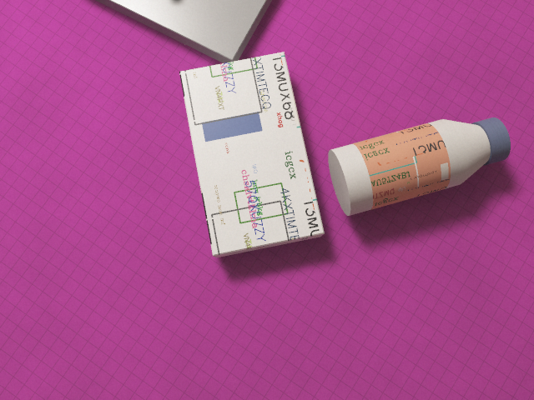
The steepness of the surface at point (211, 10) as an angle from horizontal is 0°.
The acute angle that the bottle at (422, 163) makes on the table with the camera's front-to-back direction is 74°.
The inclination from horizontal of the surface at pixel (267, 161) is 0°.
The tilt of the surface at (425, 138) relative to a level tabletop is 25°.
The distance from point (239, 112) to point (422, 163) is 12 cm.
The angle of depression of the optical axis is 81°.
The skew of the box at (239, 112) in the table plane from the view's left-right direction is 79°.
